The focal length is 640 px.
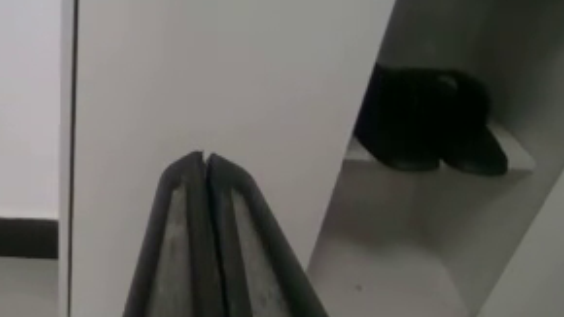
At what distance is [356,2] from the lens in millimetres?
494

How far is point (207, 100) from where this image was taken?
503 millimetres

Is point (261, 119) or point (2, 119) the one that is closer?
point (261, 119)

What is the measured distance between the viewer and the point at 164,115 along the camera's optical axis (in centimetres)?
49.9

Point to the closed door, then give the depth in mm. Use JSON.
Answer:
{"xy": [236, 20], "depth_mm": 473}

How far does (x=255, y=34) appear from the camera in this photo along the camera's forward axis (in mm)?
483

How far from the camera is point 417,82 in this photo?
767mm

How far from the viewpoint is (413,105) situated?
730mm

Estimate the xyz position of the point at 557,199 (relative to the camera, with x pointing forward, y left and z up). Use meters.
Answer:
(0.661, -0.253, -0.041)

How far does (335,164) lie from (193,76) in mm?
159

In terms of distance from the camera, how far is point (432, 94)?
75.3 centimetres

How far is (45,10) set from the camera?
0.691 m

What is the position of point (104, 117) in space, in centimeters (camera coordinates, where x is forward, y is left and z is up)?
(48.4, 13.9, 3.2)

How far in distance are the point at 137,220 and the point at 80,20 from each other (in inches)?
7.54

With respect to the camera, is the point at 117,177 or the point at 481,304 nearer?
the point at 117,177

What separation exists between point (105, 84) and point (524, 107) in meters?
0.467

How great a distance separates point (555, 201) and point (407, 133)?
0.148 metres

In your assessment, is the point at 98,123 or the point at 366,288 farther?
the point at 366,288
